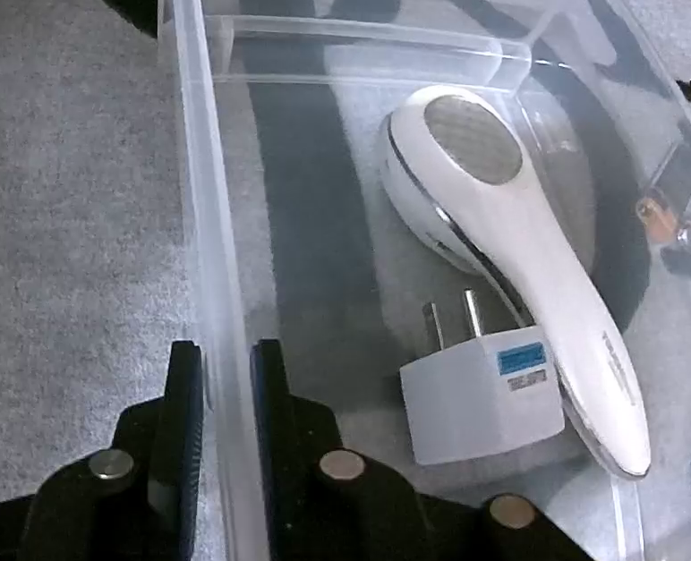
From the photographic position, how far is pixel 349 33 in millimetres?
185

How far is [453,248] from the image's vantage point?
0.164 metres

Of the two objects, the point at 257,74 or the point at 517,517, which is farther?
the point at 257,74

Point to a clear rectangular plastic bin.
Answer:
(407, 36)

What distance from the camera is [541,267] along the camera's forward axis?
15.3 centimetres

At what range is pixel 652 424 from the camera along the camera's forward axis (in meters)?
0.186

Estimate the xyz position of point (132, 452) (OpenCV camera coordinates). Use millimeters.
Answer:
(-33, 28, 80)

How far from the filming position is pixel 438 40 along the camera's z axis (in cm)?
19.8

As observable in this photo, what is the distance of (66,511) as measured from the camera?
6.3cm

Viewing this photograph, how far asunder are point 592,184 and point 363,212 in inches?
3.86

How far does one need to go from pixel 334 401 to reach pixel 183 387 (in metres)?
0.066

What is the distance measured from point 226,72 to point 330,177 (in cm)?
5.3

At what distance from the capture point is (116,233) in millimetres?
150

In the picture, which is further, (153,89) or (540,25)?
(540,25)

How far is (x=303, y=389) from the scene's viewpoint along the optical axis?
15.1cm

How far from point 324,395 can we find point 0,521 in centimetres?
9.9

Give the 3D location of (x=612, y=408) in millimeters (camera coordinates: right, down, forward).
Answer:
(85, 41, 155)

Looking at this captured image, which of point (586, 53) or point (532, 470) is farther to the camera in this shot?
point (586, 53)
